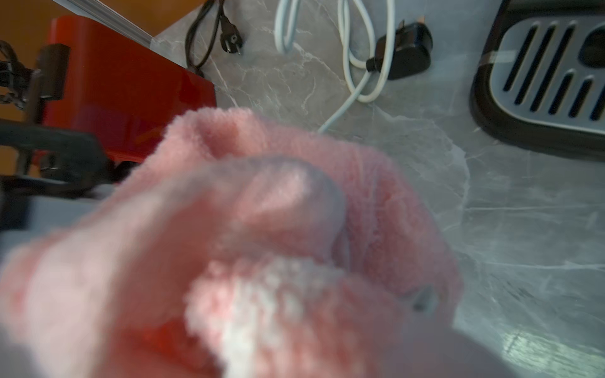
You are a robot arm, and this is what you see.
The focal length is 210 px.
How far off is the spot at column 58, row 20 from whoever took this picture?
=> about 10.3 inches
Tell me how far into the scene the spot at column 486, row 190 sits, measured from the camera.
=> about 6.8 inches
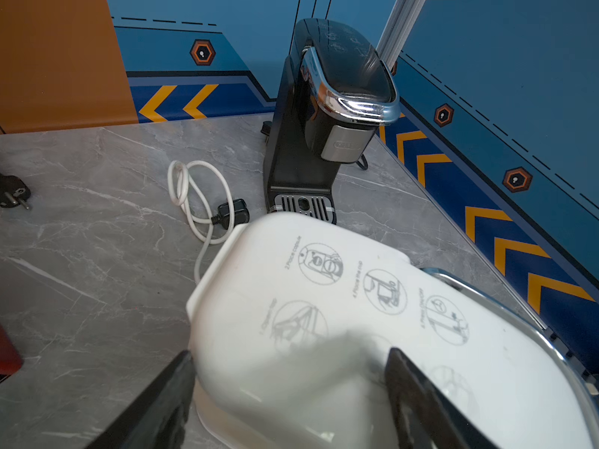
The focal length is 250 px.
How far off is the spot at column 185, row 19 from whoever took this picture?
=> about 16.3 inches
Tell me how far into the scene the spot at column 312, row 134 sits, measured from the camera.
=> about 11.7 inches
